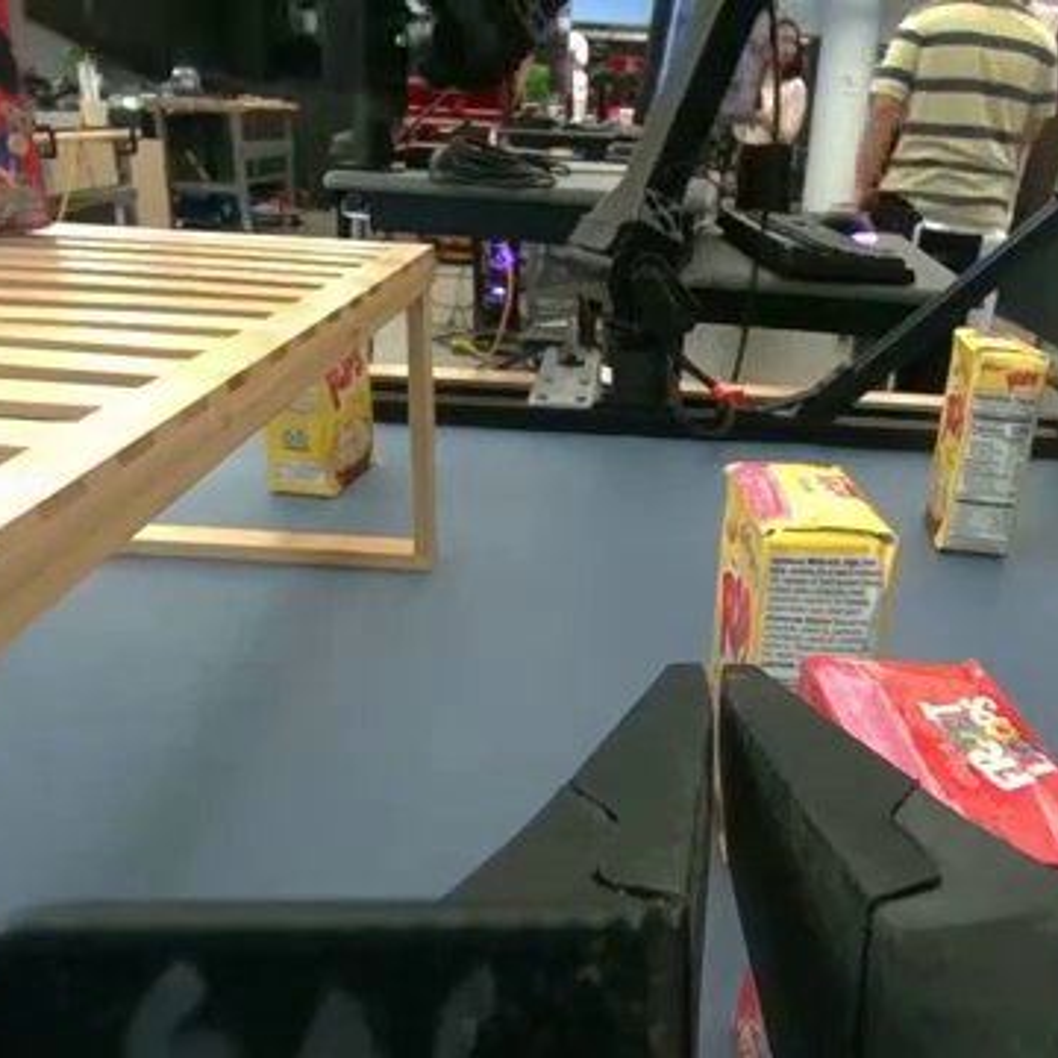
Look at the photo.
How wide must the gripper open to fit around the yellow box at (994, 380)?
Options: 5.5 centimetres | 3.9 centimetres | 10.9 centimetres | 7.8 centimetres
5.5 centimetres
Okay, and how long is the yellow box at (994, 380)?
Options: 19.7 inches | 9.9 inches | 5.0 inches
5.0 inches
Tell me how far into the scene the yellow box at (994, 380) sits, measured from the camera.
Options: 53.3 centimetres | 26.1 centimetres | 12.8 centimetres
53.3 centimetres
